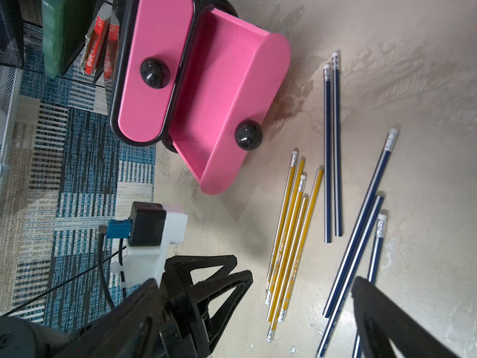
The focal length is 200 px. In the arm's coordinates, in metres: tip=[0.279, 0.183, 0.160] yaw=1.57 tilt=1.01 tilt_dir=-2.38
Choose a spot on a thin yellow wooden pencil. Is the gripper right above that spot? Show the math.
Thin yellow wooden pencil: at (295, 153)
Spot straight below the gripper: (369, 256)
Error right in the image ≈ -0.076 m
Error up in the image ≈ 0.111 m
Image right, in the arm's axes = (cos(yaw), sin(yaw)) = (cos(1.57), sin(1.57)) = (0.001, 1.000)
Image up, in the arm's axes = (-sin(yaw), cos(yaw)) = (-1.000, 0.001)
Move = error right · image right + error up · image up = -0.076 · (0.001, 1.000) + 0.111 · (-1.000, 0.001) = (-0.111, -0.076) m
Goal = tip + move = (0.279, 0.183) + (-0.111, -0.076) = (0.168, 0.107) m
Distance to move = √((-0.111)² + (-0.076)²) = 0.135 m
Lined up (within 0.02 m)? 0.135 ≥ 0.02, so no
